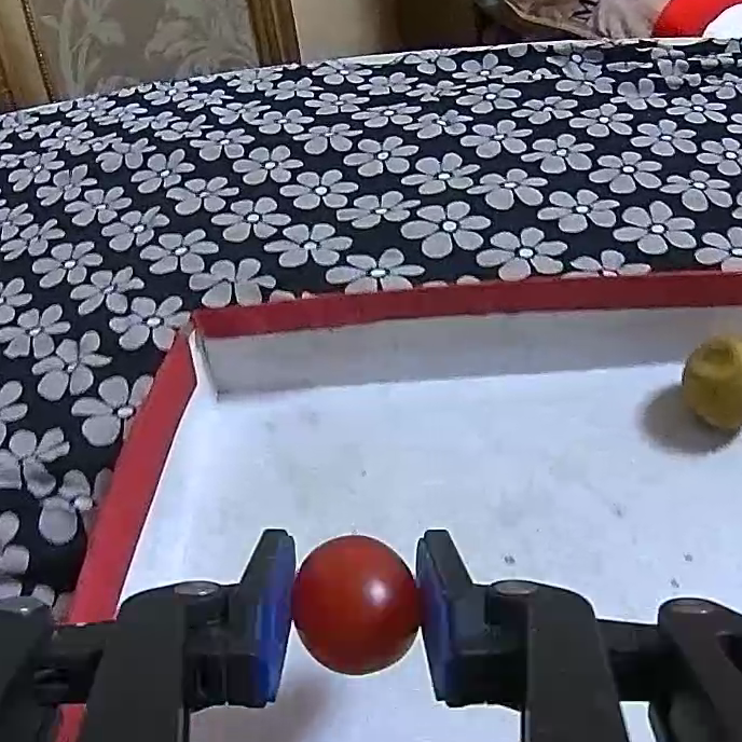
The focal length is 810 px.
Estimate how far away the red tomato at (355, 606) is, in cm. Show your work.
Real size ~ 2.4 cm
Edge pixels: (324, 542), (386, 667)
Size in the image = sqrt((386 - 324)**2 + (667 - 542)**2) = 140 px
Depth = focal length * real size / size in the image = 810 * 2.4 / 140 = 13.9 cm
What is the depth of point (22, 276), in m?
0.380
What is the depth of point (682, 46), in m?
0.492
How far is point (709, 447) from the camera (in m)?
0.234
